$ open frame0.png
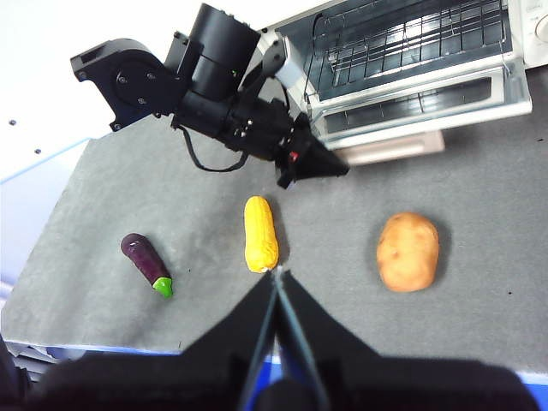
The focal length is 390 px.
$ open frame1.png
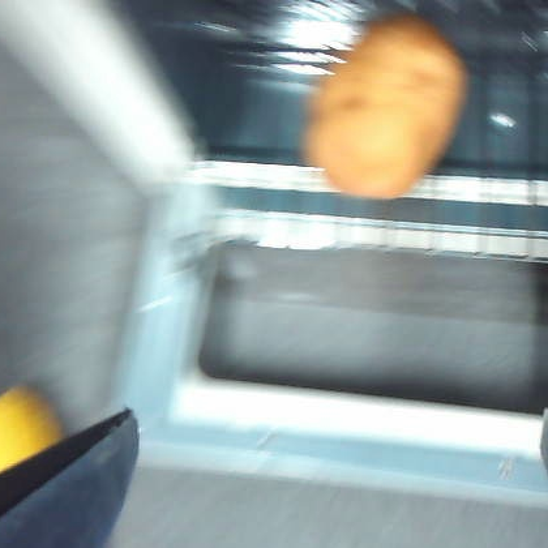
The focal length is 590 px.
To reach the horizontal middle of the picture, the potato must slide left.
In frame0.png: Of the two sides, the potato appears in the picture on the right.
